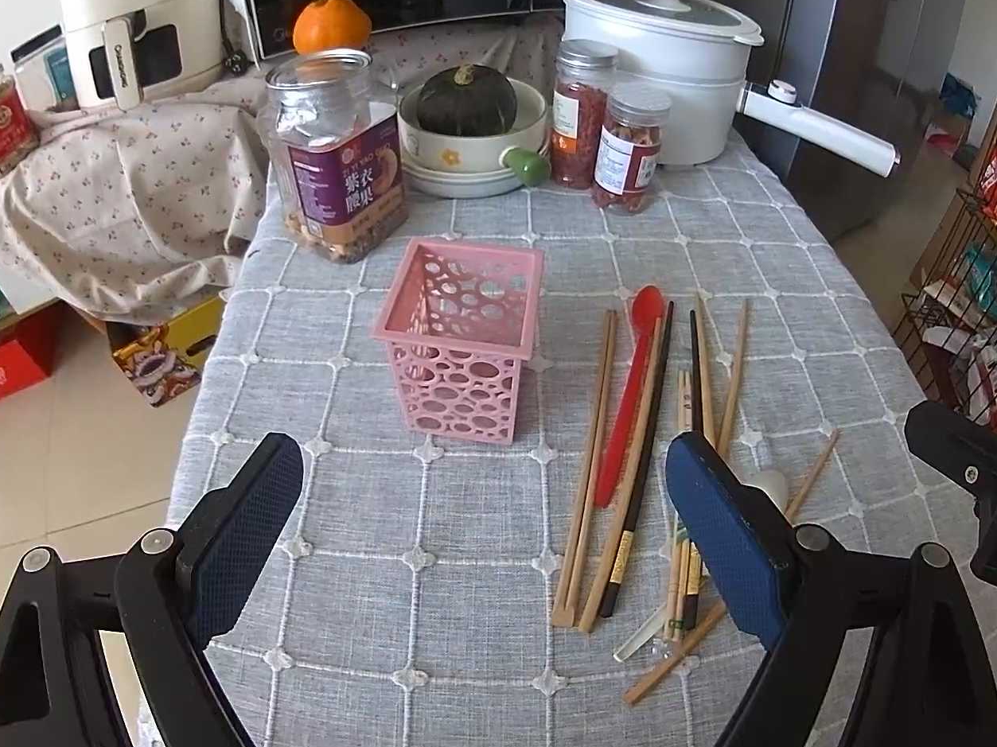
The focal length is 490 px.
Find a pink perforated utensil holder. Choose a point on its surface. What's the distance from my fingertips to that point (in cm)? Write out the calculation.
Where the fingertips would meet: at (486, 430), depth ~ 13.1 cm
Pink perforated utensil holder: at (454, 324), depth ~ 33.0 cm
Forward = object depth - fingertip depth = 33.0 - 13.1 = 19.9 cm
Right of the fingertips ~ -2.2 cm
Down from the fingertips ~ -2.1 cm
Distance = sqrt(forward**2 + right**2 + down**2) = sqrt(19.9**2 + (-2.2)**2 + (-2.1)**2) = 20.1 cm
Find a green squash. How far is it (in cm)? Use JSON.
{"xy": [468, 98], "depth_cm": 44.0}
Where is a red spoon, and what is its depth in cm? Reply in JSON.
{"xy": [649, 302], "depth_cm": 38.3}
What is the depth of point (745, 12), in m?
0.557
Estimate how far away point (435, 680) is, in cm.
19.7
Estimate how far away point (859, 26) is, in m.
0.472
